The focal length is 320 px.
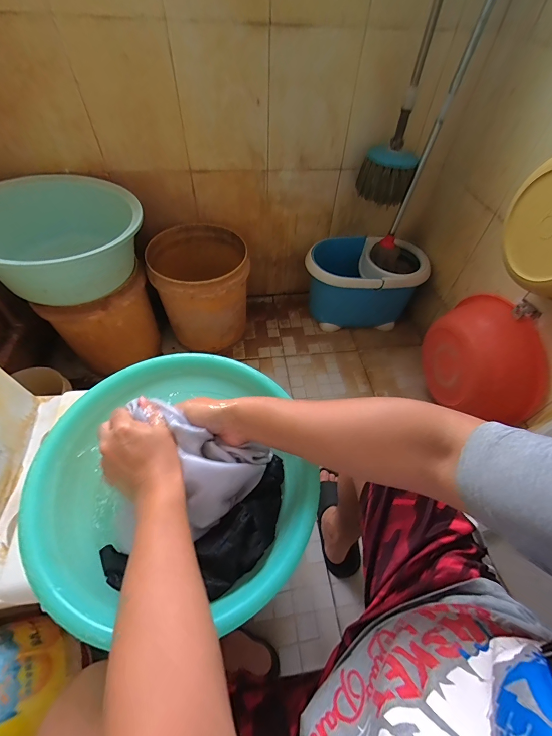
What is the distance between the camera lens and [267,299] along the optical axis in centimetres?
145.0

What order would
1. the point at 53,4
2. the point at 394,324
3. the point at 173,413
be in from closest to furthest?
the point at 173,413 < the point at 53,4 < the point at 394,324

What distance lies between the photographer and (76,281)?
0.79m

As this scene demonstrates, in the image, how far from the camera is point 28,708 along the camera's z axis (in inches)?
17.59

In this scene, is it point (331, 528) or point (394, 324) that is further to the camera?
point (394, 324)

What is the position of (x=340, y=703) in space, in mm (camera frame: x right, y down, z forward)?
(69, 355, 336)

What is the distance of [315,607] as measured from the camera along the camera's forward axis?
30.31 inches

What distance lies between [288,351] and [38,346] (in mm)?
912

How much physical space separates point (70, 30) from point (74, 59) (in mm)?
53

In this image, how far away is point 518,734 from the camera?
0.626 ft

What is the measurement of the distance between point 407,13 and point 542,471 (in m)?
1.16

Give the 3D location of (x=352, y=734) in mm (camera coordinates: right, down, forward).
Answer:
(72, 347, 300)

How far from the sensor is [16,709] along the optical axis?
1.438ft

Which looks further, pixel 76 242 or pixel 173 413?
pixel 76 242

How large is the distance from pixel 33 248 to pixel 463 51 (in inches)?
52.51

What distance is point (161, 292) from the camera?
1006 mm

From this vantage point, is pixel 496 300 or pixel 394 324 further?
pixel 394 324

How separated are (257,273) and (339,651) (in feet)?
4.03

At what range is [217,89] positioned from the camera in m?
0.88

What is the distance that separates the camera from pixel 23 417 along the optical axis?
606 millimetres

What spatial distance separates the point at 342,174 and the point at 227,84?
1.450ft

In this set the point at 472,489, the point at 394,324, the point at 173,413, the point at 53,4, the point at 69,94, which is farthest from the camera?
the point at 394,324

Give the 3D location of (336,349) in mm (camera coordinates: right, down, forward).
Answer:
(255, -76, 1323)
